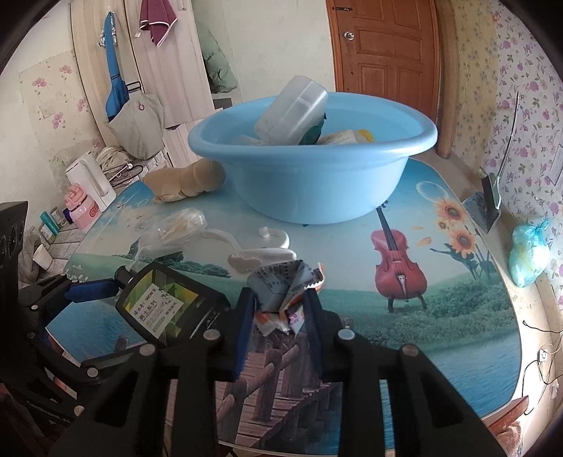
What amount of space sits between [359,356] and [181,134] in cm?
112.6

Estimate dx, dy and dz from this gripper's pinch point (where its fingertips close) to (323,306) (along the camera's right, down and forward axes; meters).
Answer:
(0.030, 0.012, 0.016)

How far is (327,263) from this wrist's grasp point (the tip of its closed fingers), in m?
0.06

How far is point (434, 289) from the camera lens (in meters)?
0.14

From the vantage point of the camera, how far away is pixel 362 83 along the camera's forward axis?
1180 millimetres

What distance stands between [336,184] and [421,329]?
0.396 feet

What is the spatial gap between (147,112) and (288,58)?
1018 millimetres

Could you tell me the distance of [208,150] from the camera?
0.13m

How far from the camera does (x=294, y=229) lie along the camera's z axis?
8.02 inches

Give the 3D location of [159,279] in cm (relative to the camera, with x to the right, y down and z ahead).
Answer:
(-9.4, 3.3, 15.0)

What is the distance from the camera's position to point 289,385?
10.9 cm

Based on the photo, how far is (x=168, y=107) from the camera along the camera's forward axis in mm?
765

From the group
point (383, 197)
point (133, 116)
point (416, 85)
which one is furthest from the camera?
point (416, 85)

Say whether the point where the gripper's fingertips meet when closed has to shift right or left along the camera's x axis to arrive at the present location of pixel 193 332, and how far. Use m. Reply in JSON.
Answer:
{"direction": "left", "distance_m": 0.055}

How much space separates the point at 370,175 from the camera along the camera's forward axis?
5.58 inches

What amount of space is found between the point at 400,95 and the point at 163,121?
161.0cm

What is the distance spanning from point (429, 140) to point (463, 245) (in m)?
0.12

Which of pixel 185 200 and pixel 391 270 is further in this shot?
pixel 185 200

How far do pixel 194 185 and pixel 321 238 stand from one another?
0.553 feet

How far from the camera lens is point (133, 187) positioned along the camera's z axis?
363mm

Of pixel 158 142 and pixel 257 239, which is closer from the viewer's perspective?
pixel 257 239

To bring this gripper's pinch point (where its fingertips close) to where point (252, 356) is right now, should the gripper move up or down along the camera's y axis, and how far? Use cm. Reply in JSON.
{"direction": "down", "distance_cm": 4.2}

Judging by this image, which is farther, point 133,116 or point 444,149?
point 444,149

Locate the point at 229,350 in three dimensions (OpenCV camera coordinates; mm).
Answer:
(-18, 42, 72)

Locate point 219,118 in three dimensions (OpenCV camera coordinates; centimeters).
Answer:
(-7.4, -14.8, 23.3)

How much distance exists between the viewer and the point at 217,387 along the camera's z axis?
0.11 meters

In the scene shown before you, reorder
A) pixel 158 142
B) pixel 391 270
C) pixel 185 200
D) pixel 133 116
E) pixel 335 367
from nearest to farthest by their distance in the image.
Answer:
1. pixel 335 367
2. pixel 391 270
3. pixel 185 200
4. pixel 133 116
5. pixel 158 142
